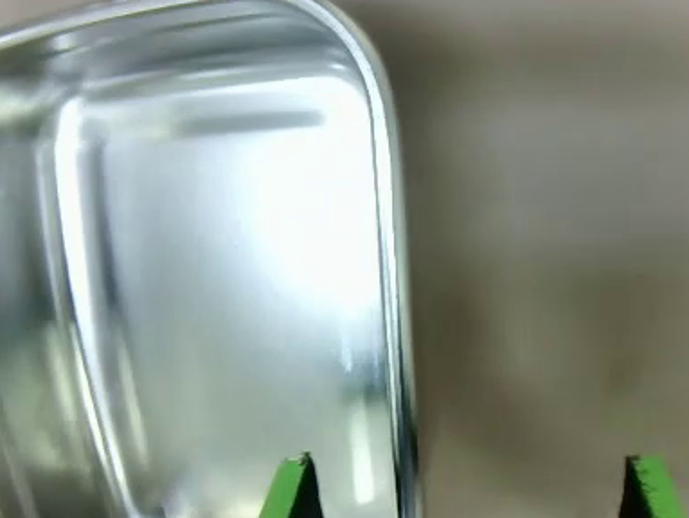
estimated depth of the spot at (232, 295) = 18.7 cm.
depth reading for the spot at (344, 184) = 17.1 cm.
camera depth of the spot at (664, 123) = 14.8 cm.
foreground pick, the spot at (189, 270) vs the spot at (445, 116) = The spot at (445, 116).
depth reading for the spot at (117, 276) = 19.5 cm.
